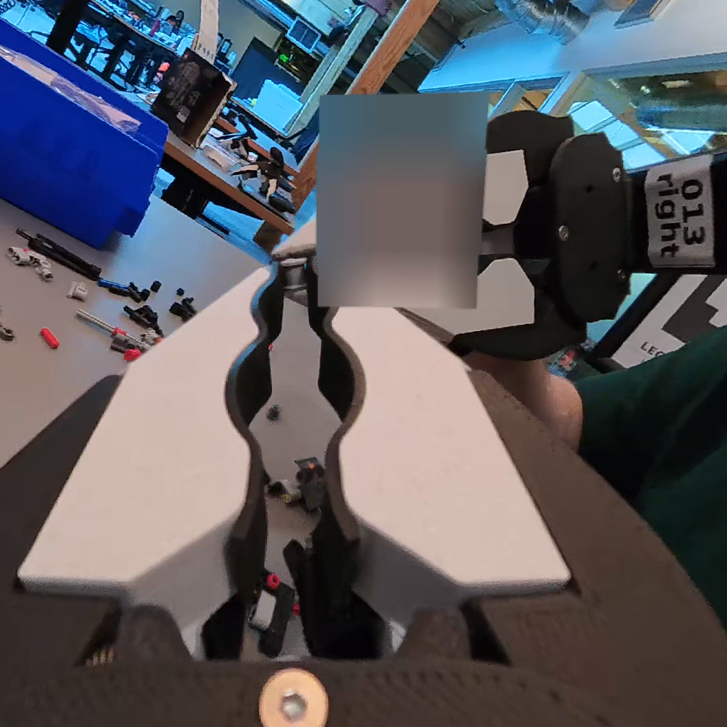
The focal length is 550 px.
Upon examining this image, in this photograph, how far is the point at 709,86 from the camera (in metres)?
3.542

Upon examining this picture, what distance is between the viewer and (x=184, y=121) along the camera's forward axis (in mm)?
1818

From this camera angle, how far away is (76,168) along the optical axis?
415 mm

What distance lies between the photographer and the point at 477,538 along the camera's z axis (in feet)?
0.236

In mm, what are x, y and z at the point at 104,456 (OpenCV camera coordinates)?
(-38, 13, 76)

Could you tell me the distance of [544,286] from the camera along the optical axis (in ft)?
0.720

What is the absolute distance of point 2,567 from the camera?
0.062 m

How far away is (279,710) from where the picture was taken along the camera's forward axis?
53 mm

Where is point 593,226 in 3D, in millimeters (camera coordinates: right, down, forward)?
(87, -55, 225)

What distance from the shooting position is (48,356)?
0.300 m

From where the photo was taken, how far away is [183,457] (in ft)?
0.253
